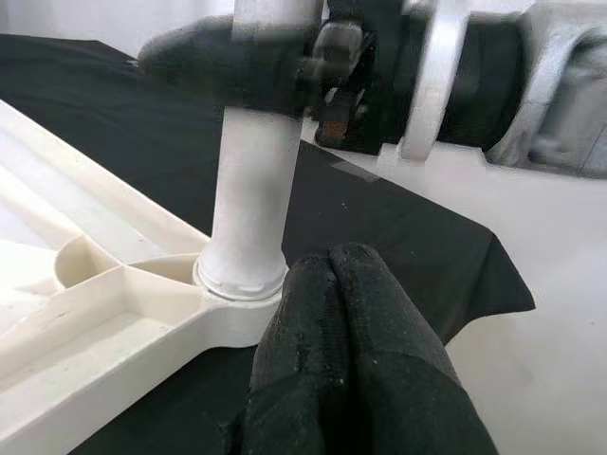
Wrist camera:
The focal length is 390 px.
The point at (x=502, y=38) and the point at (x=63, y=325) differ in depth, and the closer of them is the point at (x=502, y=38).
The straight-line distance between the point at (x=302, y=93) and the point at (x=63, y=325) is 15.8 cm.
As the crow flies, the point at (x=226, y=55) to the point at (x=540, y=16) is 10.4 cm.
